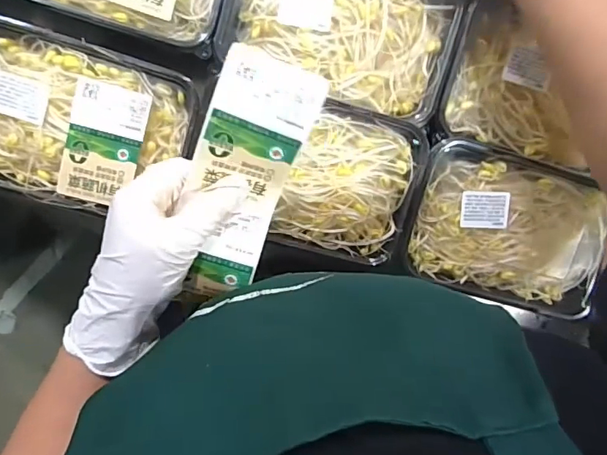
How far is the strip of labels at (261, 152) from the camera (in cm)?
28.7
